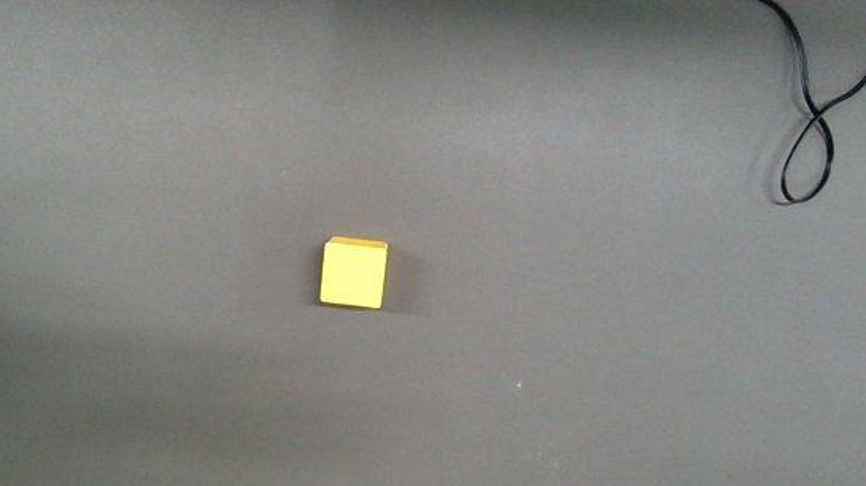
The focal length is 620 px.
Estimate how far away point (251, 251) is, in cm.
55.0
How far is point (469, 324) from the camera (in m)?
0.556
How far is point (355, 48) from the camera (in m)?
0.512
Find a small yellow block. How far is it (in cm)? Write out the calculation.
Location: (353, 273)
Edge pixels: (350, 306), (357, 238)
Span in pixels = √((357 − 350)² + (306 − 238)²) = 68 px
Real span ≈ 5.6 cm
Distance from the camera = focal length × real span ÷ span in pixels = 620 × 5.6 ÷ 68 = 51.1 cm
